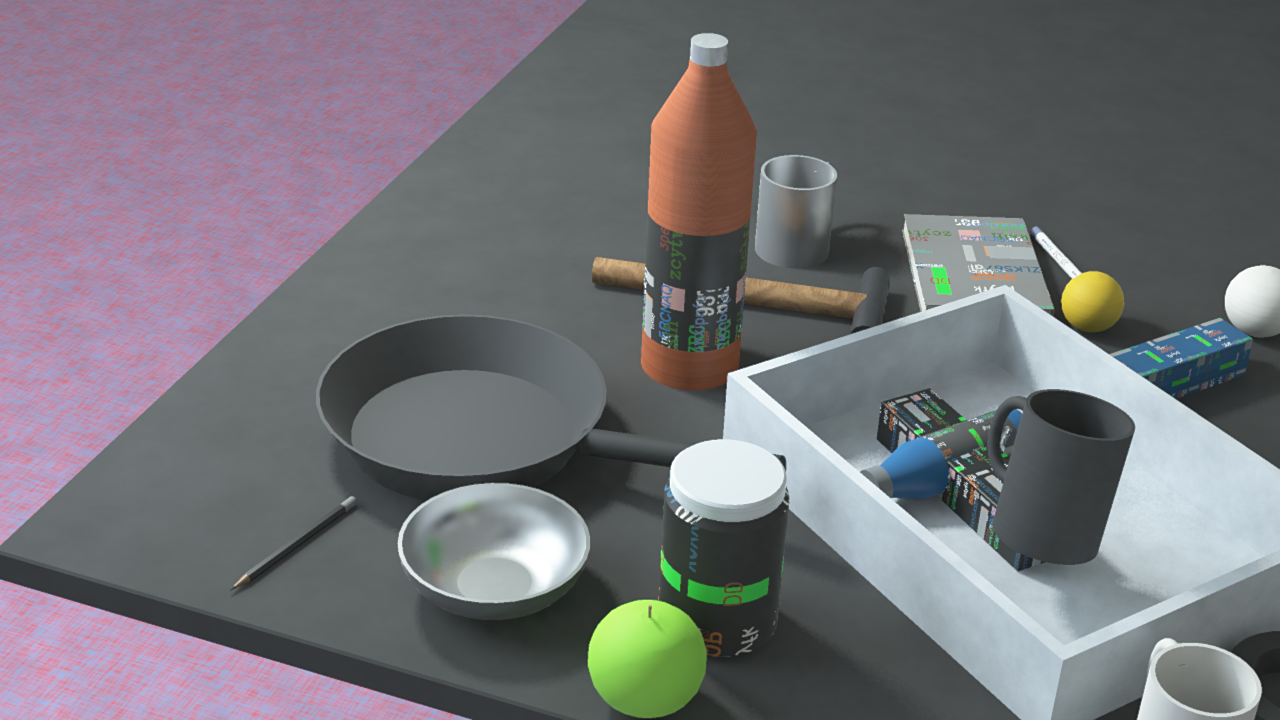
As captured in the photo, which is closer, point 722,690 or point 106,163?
point 722,690

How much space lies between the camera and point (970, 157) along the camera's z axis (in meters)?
2.070

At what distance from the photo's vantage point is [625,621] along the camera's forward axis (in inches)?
50.76

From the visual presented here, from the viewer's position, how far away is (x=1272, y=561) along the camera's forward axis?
1369 millimetres

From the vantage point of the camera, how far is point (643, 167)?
6.631 feet

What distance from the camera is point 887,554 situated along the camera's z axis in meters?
1.419

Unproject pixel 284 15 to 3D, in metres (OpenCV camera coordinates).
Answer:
(-0.816, -0.791, 4.346)

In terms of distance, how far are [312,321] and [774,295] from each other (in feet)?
1.404

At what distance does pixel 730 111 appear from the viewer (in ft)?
5.058

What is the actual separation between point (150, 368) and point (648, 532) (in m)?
1.803

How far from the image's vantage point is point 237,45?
419.5 centimetres

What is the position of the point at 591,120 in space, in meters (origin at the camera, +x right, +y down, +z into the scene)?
(-0.054, -0.267, 2.113)

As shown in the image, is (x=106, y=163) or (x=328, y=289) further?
(x=106, y=163)

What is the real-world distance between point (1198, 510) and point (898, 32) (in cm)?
98.4

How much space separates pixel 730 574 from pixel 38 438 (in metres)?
1.883

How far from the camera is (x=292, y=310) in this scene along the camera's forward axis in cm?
175.1

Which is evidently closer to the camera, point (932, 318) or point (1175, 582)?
point (1175, 582)
